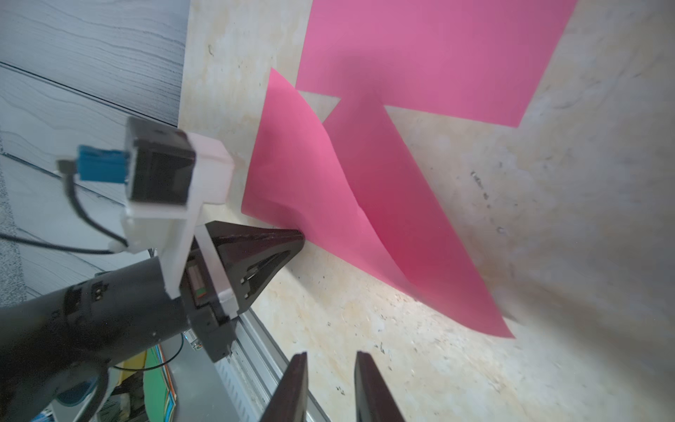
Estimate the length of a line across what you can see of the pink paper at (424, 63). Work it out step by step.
Physical span ≈ 18.4 cm
Edges: (300, 63), (547, 63)
Span in pixels = 547 - 300 = 247 px
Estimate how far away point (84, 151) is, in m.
0.104
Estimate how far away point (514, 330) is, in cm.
12.4
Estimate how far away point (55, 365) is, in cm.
12.8
